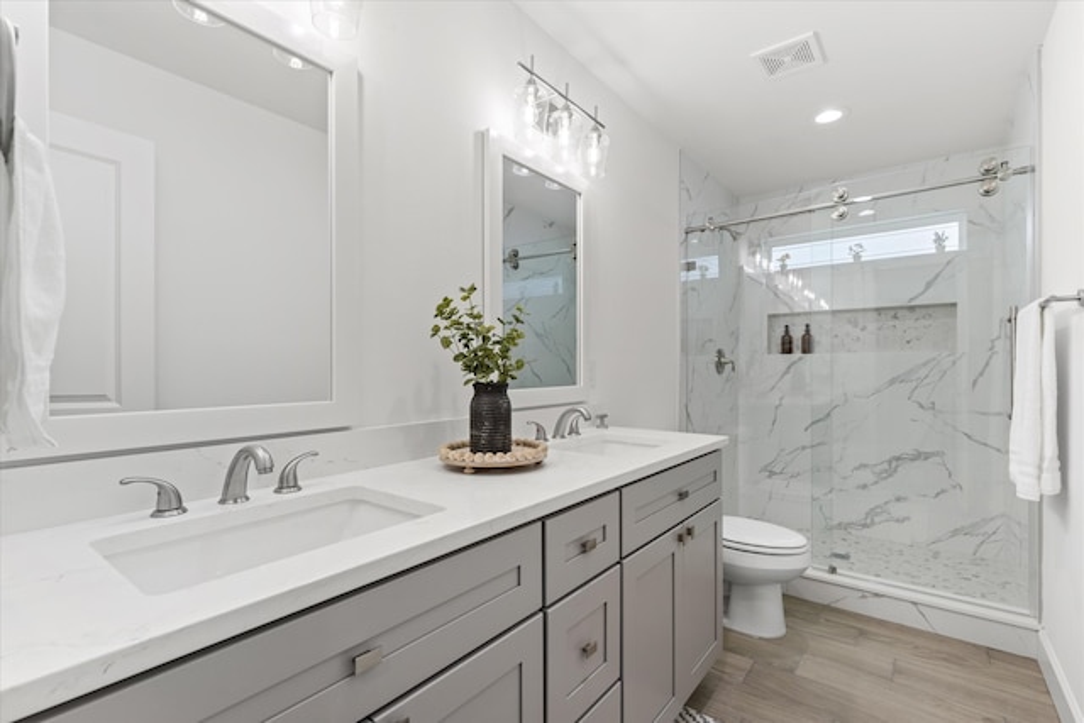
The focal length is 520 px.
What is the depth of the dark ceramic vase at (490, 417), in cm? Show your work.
Endpoints: (490, 381), (490, 453)
True size: about 19.4 cm
Size in pixels = 453 - 381 = 72 px
Depth = focal length * true size / size in pixels = 520 * 19.4 / 72 = 140.1 cm
